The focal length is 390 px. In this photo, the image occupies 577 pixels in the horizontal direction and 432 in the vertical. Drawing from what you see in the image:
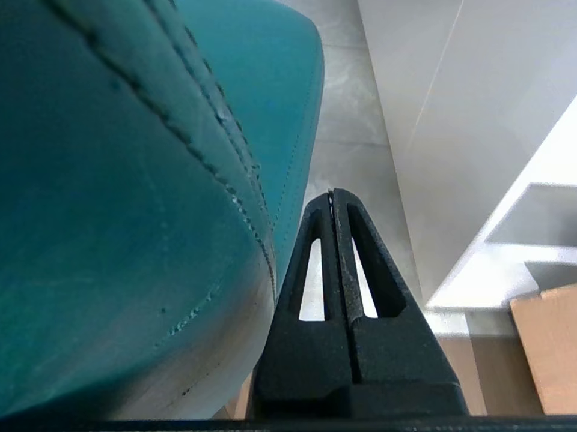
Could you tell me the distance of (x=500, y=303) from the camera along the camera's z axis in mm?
732

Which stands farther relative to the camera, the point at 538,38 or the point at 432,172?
the point at 432,172

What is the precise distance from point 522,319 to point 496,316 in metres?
0.15

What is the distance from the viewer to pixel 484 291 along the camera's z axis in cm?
74.6

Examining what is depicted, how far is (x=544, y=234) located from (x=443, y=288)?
1.125 feet

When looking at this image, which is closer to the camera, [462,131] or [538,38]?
[538,38]

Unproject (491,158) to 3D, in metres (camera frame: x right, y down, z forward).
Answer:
(0.299, -0.085, 0.559)

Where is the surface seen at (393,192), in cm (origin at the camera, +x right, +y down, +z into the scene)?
(28.1, -6.2, 103.0)

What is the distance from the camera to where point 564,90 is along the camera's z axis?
40.8cm

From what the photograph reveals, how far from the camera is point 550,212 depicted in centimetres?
89.5

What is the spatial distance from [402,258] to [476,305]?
0.658 feet

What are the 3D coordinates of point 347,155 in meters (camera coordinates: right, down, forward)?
(0.171, -0.177, 1.120)

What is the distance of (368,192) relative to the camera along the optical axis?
1.02 meters

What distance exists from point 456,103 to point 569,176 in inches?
11.22

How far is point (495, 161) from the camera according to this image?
0.55m

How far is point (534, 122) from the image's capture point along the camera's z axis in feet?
1.51

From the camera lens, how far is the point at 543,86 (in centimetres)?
44.4

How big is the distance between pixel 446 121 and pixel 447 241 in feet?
0.77

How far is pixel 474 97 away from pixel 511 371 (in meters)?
0.55

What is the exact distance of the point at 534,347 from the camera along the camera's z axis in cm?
63.8
